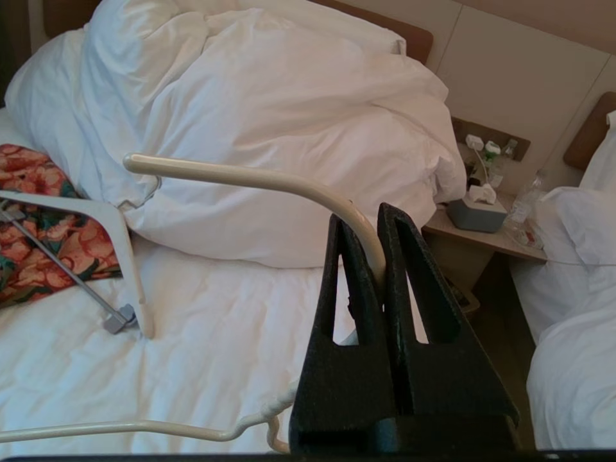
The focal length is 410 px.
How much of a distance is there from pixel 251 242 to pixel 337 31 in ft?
2.564

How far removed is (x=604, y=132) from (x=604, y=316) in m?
0.914

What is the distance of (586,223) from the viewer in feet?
3.948

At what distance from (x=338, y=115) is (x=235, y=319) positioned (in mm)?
469

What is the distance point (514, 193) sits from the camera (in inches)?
64.84

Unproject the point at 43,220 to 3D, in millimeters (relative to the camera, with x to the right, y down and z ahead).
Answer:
(-492, -20, 812)

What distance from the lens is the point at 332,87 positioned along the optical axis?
2.881 feet

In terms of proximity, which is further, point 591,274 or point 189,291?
point 591,274

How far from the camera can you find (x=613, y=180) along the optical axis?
1.365 metres

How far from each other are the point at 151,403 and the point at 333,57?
760 mm

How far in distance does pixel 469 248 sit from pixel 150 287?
1.077 meters

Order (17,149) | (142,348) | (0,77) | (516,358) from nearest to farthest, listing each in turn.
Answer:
(142,348), (17,149), (516,358), (0,77)

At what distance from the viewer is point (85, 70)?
2.851 ft

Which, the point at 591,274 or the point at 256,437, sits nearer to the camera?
the point at 256,437

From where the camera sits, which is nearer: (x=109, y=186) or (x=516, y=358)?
(x=109, y=186)

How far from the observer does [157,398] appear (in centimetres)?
61.1

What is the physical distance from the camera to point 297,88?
842 mm

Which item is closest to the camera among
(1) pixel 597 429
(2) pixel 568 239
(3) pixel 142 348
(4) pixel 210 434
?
(4) pixel 210 434

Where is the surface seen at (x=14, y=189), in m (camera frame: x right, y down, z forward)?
(-0.572, -0.081, 0.853)

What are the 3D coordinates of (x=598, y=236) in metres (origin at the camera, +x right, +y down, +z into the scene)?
(0.851, 0.015, 1.139)

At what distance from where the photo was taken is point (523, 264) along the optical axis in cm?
142.3

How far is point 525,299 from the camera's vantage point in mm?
1359

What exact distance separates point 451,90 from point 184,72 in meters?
1.051
